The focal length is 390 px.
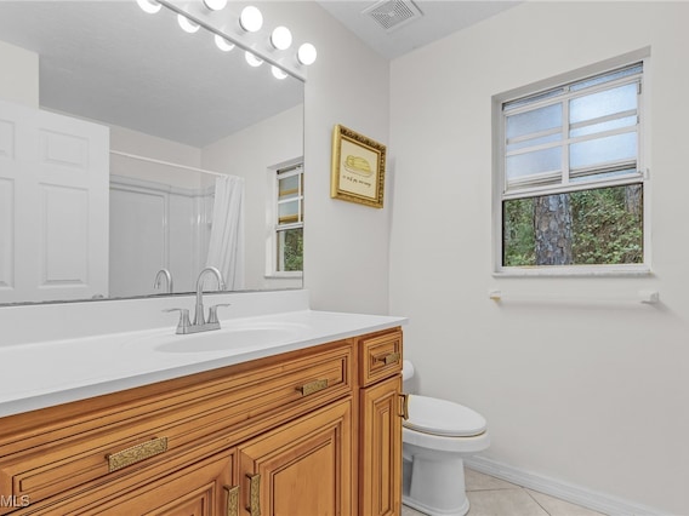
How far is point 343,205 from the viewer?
2102 millimetres

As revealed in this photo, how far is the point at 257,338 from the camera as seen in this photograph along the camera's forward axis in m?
1.35

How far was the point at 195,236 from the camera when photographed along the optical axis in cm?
143

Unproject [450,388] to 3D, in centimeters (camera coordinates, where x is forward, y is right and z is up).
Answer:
(221, 60, -74)

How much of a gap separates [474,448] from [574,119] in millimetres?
1658

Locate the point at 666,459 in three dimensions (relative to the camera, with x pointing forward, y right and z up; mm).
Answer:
(1632, 1330, -835)

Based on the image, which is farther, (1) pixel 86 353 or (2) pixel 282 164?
(2) pixel 282 164

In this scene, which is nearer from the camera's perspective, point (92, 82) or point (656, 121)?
point (92, 82)

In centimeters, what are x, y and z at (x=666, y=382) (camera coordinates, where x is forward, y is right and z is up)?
(164, 134, -52)

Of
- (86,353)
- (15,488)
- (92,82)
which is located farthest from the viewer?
(92,82)

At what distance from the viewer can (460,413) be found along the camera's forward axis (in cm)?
180

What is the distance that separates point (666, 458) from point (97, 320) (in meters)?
2.23

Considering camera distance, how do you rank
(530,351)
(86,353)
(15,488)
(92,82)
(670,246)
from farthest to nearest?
1. (530,351)
2. (670,246)
3. (92,82)
4. (86,353)
5. (15,488)

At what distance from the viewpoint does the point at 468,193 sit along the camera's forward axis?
215 centimetres

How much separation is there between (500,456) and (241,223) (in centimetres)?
177

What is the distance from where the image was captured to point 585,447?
5.95 feet

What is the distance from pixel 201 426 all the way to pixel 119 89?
44.9 inches

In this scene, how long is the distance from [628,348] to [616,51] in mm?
1321

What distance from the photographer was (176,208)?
1.39 meters

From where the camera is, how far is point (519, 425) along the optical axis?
1988 millimetres

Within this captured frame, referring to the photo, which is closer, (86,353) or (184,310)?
(86,353)

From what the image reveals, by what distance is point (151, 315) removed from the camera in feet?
4.19

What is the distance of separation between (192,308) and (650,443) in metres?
1.97
